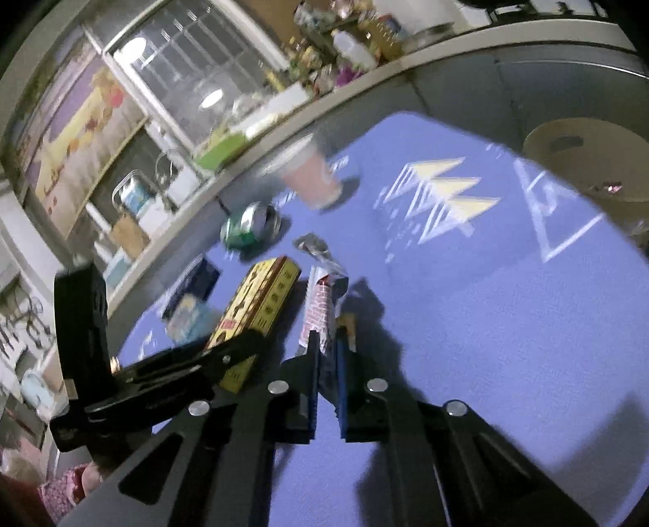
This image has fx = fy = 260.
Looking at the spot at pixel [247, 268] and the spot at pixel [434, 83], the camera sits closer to the spot at pixel [247, 268].
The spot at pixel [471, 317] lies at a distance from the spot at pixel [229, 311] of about 7.5 in.
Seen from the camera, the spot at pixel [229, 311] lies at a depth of 8.4 in.
